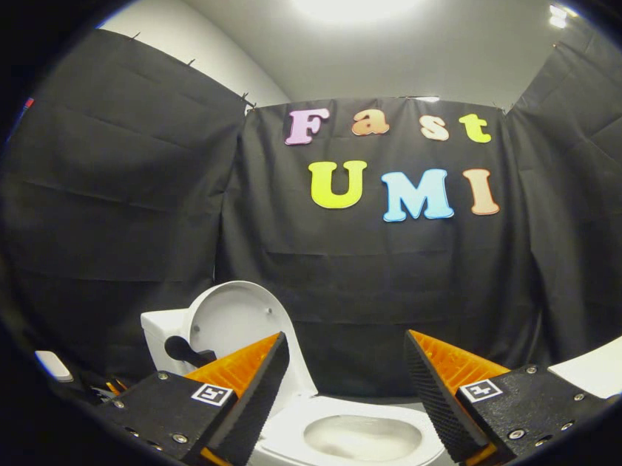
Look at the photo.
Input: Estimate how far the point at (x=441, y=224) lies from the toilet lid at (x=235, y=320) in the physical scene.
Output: 40.9 in
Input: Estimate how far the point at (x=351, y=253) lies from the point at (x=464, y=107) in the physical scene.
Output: 57.9 in
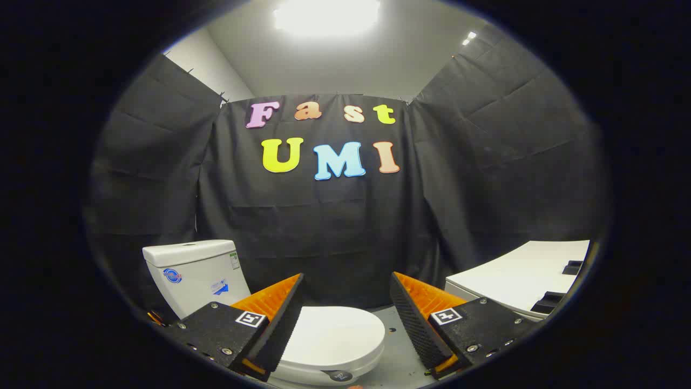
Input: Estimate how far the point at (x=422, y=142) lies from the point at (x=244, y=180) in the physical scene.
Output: 52.3 in
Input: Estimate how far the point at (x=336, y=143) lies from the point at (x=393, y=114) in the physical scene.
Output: 28.4 in
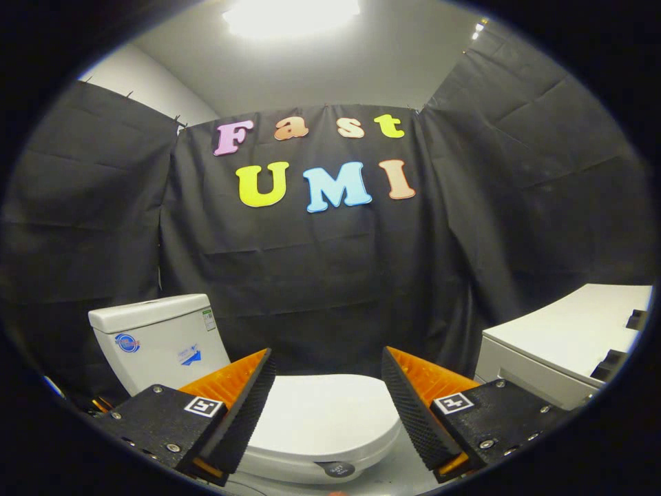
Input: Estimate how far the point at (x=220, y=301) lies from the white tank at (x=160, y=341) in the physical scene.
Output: 30.3 in
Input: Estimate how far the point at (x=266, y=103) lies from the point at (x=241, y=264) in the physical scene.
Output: 104.8 in
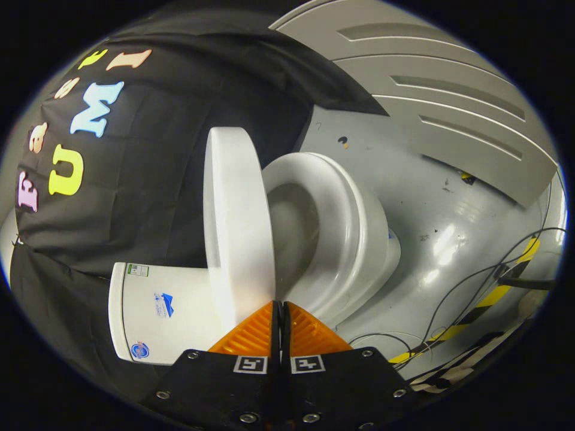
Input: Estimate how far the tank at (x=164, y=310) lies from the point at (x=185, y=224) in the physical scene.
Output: 29.5 in
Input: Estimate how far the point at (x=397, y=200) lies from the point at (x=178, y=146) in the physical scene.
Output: 38.5 in
